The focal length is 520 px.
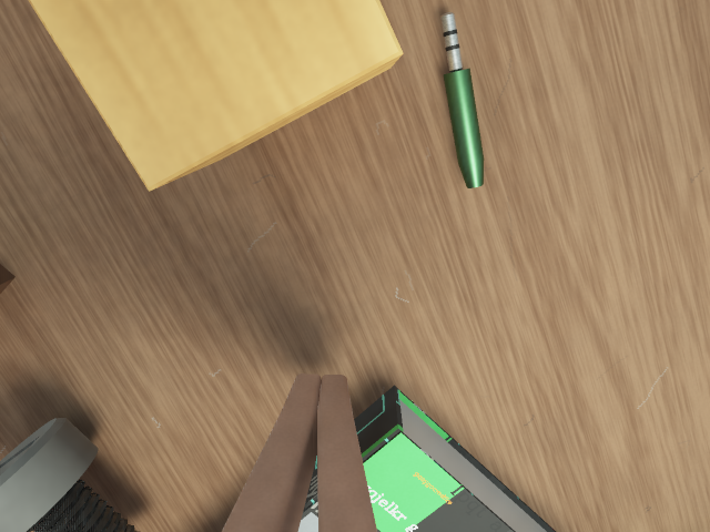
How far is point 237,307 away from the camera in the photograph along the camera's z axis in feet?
0.527

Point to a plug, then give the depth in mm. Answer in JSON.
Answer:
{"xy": [462, 108], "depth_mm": 134}

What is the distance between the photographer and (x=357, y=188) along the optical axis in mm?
148

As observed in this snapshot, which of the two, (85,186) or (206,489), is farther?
(206,489)

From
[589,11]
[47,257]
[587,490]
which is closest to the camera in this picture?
[589,11]

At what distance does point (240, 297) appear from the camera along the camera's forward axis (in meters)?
0.160

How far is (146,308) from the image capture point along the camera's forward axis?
16.1 centimetres

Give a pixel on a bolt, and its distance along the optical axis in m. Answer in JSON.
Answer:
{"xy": [50, 481], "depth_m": 0.147}

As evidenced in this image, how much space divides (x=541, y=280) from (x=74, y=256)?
0.140m

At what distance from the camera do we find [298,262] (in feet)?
0.511

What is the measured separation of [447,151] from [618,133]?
46 mm

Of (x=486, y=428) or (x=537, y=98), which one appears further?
(x=486, y=428)

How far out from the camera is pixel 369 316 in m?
0.161

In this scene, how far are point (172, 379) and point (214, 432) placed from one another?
23mm

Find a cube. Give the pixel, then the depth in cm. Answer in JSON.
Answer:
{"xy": [213, 69], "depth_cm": 9.0}

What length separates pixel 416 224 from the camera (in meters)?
0.151

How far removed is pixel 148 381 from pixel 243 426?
3.4 centimetres

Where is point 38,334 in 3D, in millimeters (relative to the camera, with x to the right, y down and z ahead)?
(-100, 22, 165)

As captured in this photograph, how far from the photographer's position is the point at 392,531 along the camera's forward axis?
0.513 feet

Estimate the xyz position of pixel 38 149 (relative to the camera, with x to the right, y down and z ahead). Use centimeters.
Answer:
(-8.9, -3.3, 14.7)
